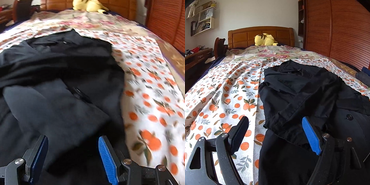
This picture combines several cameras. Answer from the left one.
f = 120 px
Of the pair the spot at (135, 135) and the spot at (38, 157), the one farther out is the spot at (135, 135).
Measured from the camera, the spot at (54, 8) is 145 cm away.
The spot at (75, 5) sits 131 cm from the camera.
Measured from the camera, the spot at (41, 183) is 10 cm away.
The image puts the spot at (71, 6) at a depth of 145 cm.
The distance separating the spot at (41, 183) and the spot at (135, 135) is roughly 14 cm.
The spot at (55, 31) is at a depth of 70 cm.
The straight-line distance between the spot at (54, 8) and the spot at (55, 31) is 115 cm.
